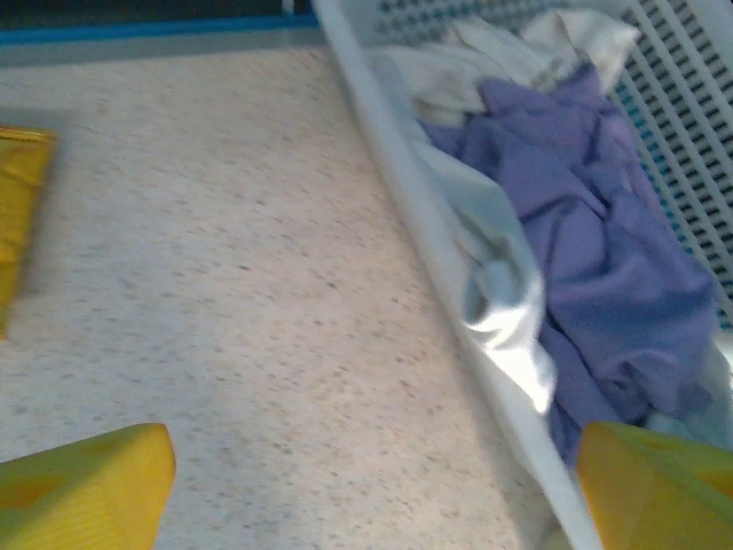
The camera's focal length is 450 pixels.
Please tell me the depth of the rumpled lavender cloth garment at <578, 218> as seen from the camera.
a: 25 cm
b: 13 cm
a
Can you tell how far the spot at pixel <218, 473> is from the camera?
a: 26 cm
b: 80 cm
c: 45 cm
d: 140 cm
a
I need the depth offset of the spot at pixel <435, 531> relative to the crumpled white cloth t-shirt at <504, 300>, please.
a: 21 cm
b: 10 cm
c: 43 cm
b
Which sits in front relative to the camera, the spot at pixel <152, 367> or the spot at pixel <504, 248>?
a: the spot at pixel <152, 367>
b: the spot at pixel <504, 248>
b
depth from camera for the spot at pixel <178, 323>
a: 27 cm
b: 13 cm
a
what depth is the spot at pixel <125, 329> at
a: 122 cm
b: 57 cm
c: 27 cm
d: 261 cm
c
